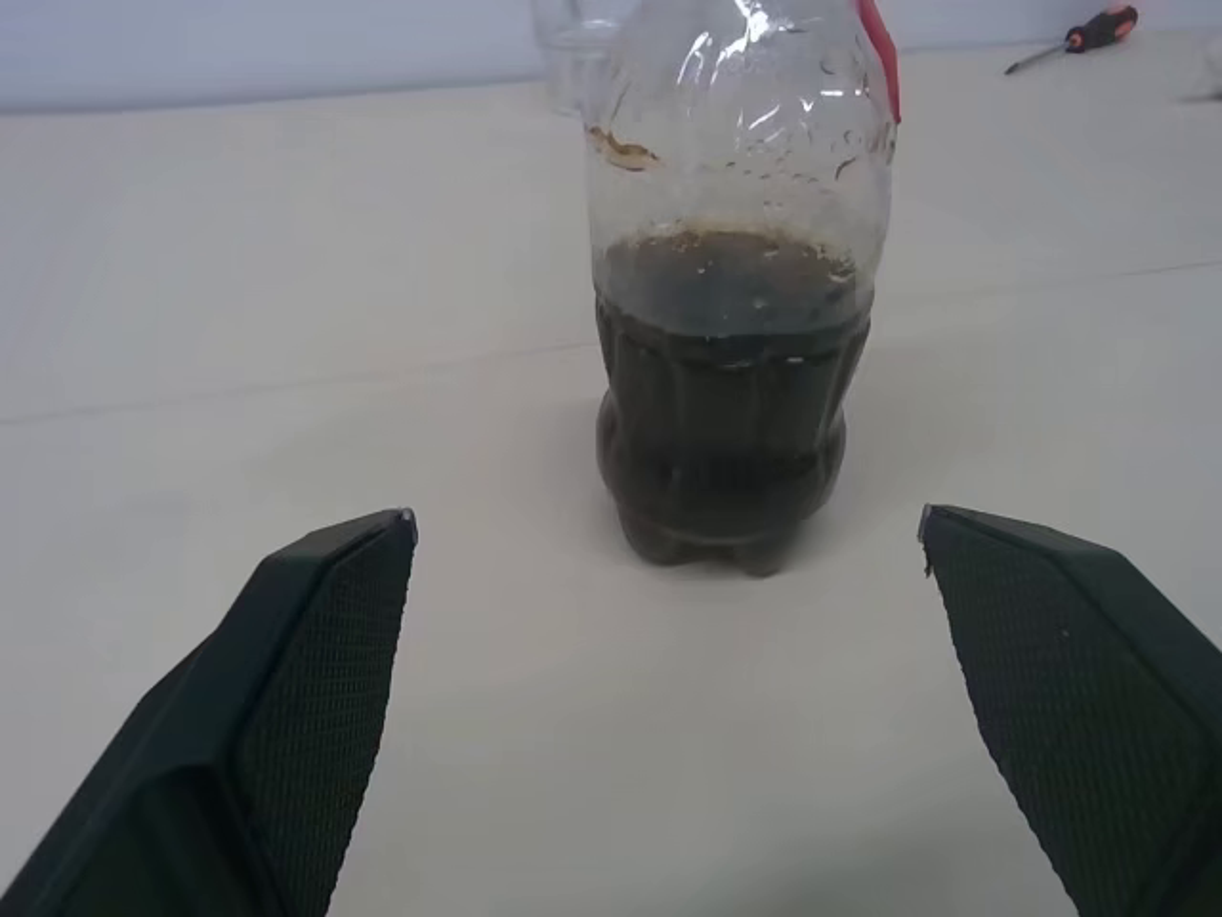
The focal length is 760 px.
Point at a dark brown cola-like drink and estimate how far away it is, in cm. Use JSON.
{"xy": [732, 333], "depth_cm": 15.6}
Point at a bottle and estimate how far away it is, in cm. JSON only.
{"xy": [739, 123], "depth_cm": 14.8}
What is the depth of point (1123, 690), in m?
0.07
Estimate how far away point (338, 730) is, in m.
0.07
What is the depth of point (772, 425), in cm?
17.0
